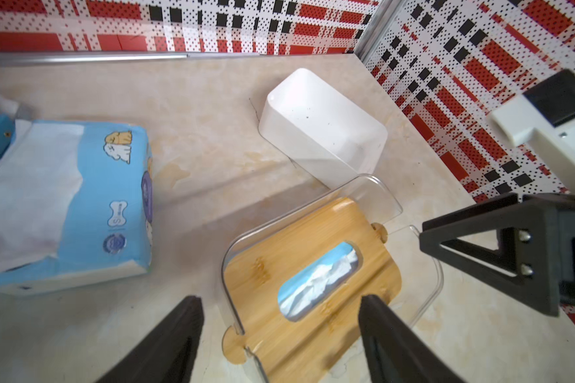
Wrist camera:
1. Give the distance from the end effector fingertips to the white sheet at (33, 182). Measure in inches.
8.6 in in a straight line.
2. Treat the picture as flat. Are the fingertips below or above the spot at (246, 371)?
In the picture, the fingertips are above the spot at (246, 371).
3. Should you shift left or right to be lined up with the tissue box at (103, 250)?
The answer is left.
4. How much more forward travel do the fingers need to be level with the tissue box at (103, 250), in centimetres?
Roughly 6.9 cm ahead of the tips.
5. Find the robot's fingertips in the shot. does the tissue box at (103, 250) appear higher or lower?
In the shot, the tissue box at (103, 250) appears higher than the robot's fingertips.
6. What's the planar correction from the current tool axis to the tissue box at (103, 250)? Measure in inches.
Move 5.4 in to the left and 1.3 in down.
